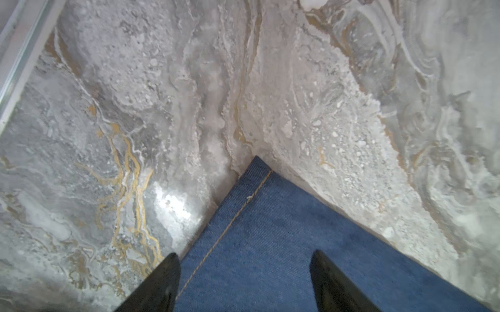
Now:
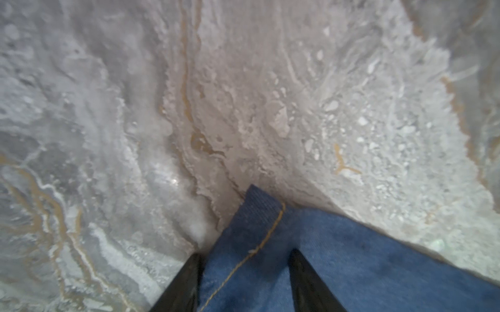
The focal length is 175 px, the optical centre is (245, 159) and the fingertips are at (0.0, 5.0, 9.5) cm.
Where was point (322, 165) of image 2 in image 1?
[311, 159]
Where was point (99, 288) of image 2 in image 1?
[143, 239]
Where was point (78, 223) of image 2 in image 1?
[147, 180]
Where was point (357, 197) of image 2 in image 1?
[333, 185]
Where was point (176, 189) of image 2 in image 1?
[217, 164]
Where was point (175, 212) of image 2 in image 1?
[213, 181]
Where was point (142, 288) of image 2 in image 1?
[174, 244]
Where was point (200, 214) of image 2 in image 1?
[230, 184]
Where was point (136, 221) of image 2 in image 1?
[186, 184]
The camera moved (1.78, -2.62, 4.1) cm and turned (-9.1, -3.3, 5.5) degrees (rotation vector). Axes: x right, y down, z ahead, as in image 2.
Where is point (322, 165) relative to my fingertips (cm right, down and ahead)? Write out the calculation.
Match in image 1: (311, 159)
Lens distortion: small
Corrected for the turn = (311, 159) rotated by (9.1, 3.3, -5.5) degrees = (322, 124)
Parallax in y = 124 - 165 = -41 px
Pixels from centre = 124 - 159 = -35 px
Depth = (focal length * move down - pixels from centre * move ahead) / parallax = (175 * (-2.62) - (-35) * 4.1) / (-41) = (-458.5 - (-143.5)) / (-41) = -315 / (-41) = 7.7 cm
Right of the camera = (x - centre x) * depth / focal length = (322 - 245) * 7.7 / 175 = 3.4 cm
Down from the camera = (y - centre y) * depth / focal length = (165 - 159) * 7.7 / 175 = 0.3 cm
Offset = (right, down, depth) - fingertips = (3.4, 0.3, 7.7) - (0.0, 5.0, 9.5) = (3.4, -4.7, -1.8) cm
Between the fingers? no
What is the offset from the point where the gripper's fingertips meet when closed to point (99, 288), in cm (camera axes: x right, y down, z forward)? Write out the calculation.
Match in image 1: (143, 239)
Lens distortion: small
Corrected for the turn = (143, 239) rotated by (9.1, 3.3, -5.5) degrees = (168, 214)
Parallax in y = 214 - 288 = -74 px
Pixels from centre = 214 - 159 = 55 px
Depth = (focal length * move down - pixels from centre * move ahead) / parallax = (175 * (-2.62) - 55 * 4.1) / (-74) = (-458.5 - 225.5) / (-74) = -684 / (-74) = 9.2 cm
Right of the camera ≈ -7.7 cm
Down from the camera ≈ 6.4 cm
Offset = (right, down, depth) - fingertips = (-7.7, 6.4, 9.2) - (0.0, 5.0, 9.5) = (-7.7, 1.4, -0.3) cm
Between the fingers? no
